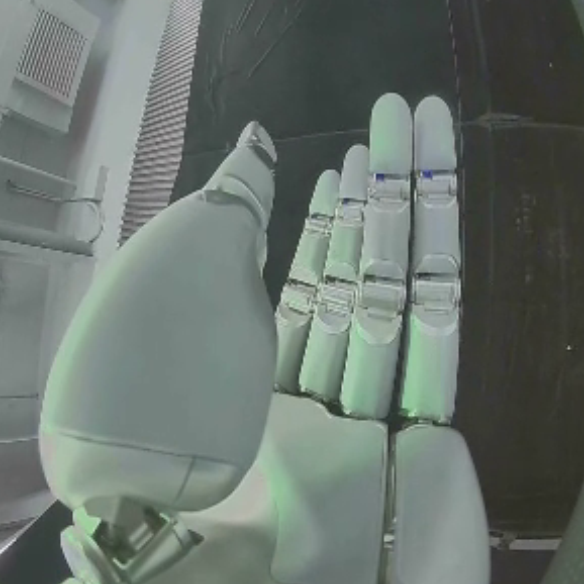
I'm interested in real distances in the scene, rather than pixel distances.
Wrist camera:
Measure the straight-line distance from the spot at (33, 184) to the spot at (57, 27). 96.3 cm.
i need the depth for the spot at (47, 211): 143.6 cm.
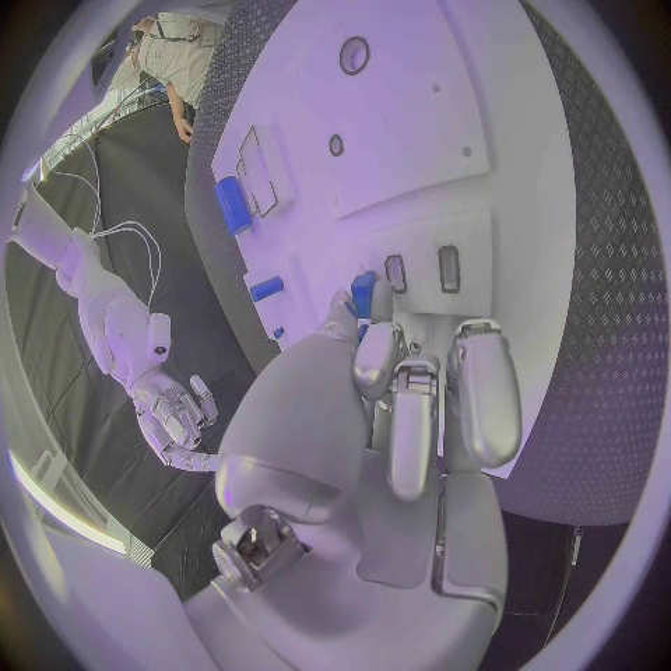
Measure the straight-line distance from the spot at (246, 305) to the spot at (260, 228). 21.3 cm.
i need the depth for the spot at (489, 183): 6.5 cm.
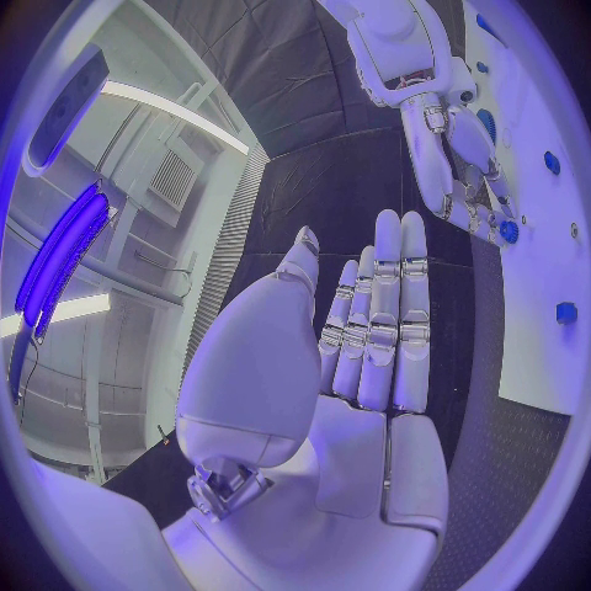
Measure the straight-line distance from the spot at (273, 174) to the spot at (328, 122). 54.0 cm.
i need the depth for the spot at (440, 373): 49.2 cm.
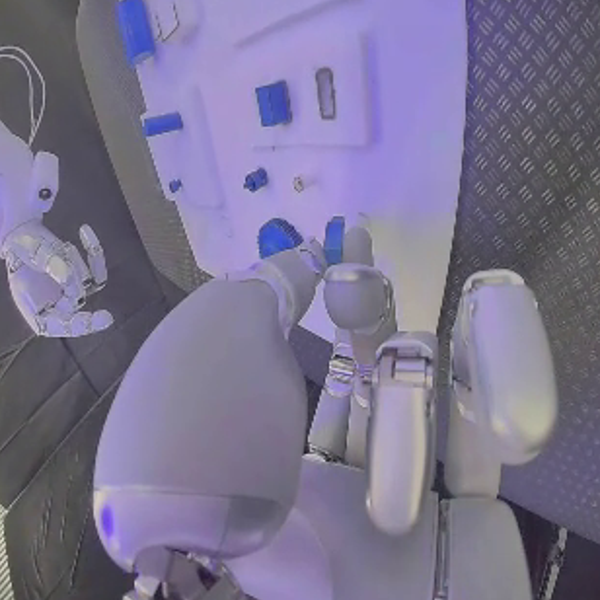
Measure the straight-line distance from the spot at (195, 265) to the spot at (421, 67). 43.7 cm.
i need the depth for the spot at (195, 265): 45.8 cm.
